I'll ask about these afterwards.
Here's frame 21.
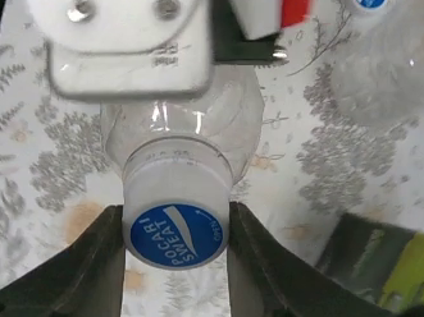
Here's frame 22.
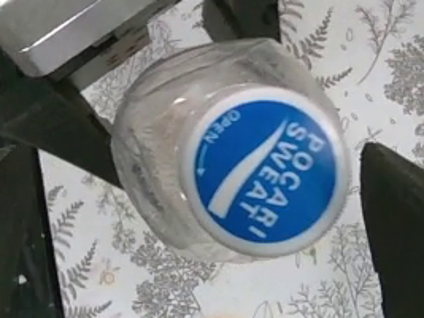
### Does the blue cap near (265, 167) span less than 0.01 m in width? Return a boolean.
False

